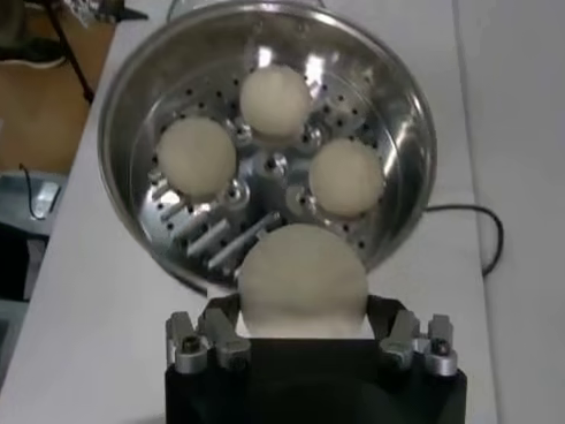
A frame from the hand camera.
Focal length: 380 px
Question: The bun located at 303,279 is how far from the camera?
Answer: Roughly 221 millimeters

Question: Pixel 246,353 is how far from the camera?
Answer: Roughly 145 millimeters

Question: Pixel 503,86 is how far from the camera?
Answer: Roughly 538 millimeters

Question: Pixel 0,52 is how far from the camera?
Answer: Roughly 1452 millimeters

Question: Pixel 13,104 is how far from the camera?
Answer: Roughly 1424 millimeters

